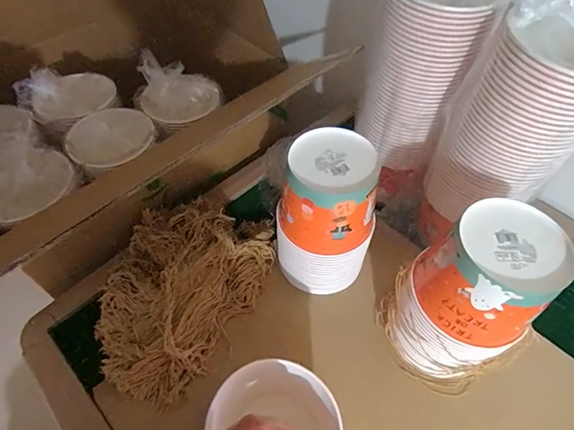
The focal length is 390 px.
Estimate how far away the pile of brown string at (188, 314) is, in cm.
67.4
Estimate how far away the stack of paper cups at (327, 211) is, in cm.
64.1
